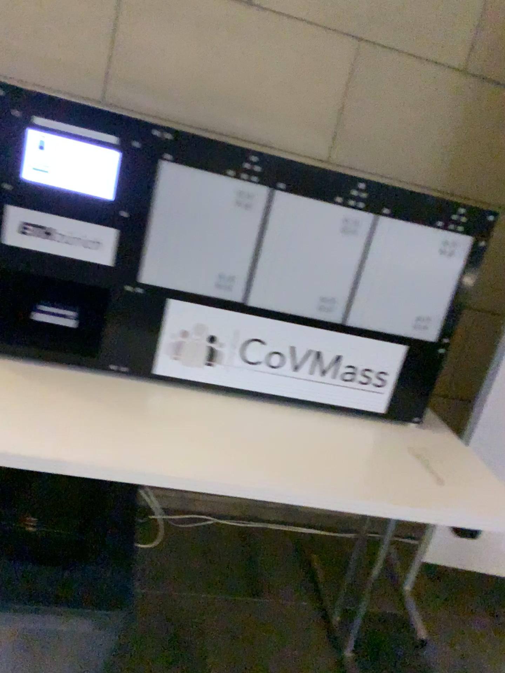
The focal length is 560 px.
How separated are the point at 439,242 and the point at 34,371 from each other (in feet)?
2.89

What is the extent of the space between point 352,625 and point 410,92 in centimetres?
172

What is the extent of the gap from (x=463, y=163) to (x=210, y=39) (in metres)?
0.97

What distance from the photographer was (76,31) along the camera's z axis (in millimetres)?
1693

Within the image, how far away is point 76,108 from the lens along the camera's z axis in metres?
1.02

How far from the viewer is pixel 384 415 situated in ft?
4.36

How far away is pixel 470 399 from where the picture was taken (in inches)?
82.6

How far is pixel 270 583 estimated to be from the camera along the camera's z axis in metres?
1.73

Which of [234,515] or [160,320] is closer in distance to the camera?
[160,320]

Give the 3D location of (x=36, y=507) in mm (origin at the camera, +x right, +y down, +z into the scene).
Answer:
(-439, 364, 1137)

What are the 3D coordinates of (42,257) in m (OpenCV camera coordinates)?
(-0.41, -0.14, 1.08)

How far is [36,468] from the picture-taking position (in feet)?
2.75

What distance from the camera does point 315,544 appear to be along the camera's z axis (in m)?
1.96

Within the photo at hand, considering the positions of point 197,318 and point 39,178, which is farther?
point 197,318

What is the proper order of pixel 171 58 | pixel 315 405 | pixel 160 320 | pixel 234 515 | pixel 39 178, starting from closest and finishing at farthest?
pixel 39 178
pixel 160 320
pixel 315 405
pixel 171 58
pixel 234 515

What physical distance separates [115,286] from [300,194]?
0.41 metres

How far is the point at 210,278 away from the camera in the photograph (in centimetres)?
114

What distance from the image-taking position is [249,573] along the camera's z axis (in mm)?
1744

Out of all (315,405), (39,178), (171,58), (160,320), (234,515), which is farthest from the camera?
(234,515)

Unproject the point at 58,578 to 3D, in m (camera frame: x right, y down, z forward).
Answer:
(-0.38, 0.49, 1.10)

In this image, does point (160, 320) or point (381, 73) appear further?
point (381, 73)

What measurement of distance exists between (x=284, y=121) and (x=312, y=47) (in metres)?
0.24

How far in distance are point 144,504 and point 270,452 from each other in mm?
1019
